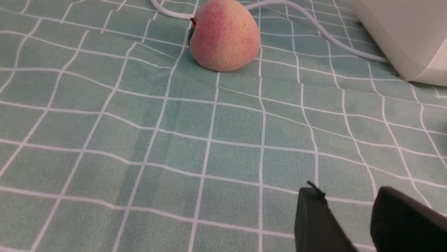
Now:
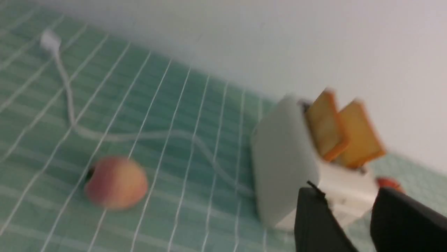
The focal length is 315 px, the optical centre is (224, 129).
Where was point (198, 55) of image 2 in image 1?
out of view
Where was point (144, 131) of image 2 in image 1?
hidden
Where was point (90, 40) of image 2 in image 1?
out of view
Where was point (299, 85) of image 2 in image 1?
out of view
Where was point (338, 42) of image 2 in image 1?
out of view
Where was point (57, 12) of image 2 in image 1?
out of view
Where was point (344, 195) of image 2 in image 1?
out of view
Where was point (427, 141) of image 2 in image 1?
out of view
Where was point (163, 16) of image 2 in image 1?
out of view
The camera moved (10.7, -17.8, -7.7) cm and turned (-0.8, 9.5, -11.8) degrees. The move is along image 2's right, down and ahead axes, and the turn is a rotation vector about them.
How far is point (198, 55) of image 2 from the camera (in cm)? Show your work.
Same point in image 1: out of view, so can't triangulate
Depth ≈ 72.2 cm
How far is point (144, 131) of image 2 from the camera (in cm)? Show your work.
Same point in image 1: hidden, so can't triangulate
Depth ≈ 53.8 cm
